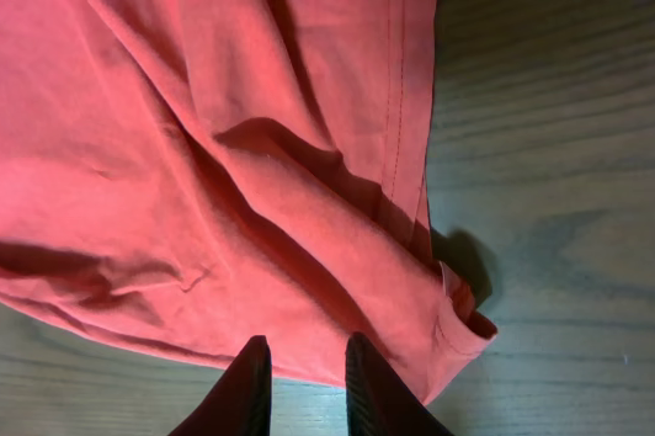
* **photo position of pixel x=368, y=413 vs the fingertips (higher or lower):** lower
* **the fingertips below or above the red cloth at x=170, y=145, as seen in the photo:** below
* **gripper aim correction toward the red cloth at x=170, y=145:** left by 2.7in, up by 0.9in
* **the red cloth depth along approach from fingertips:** 4.8in
